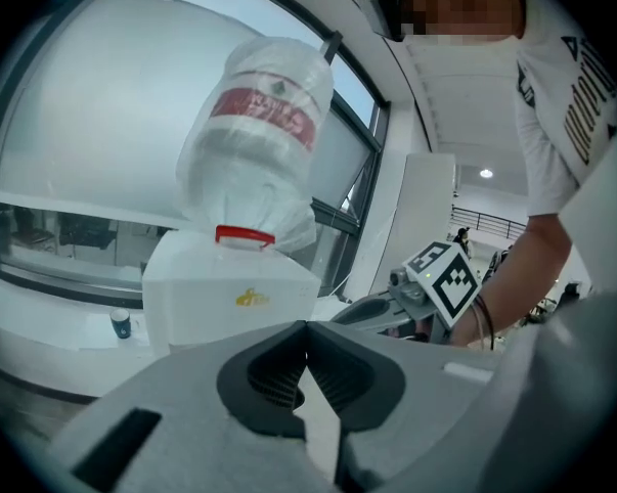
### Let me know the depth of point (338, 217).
117.6cm

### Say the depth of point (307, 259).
140.4cm

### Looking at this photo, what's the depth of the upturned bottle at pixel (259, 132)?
19.7cm

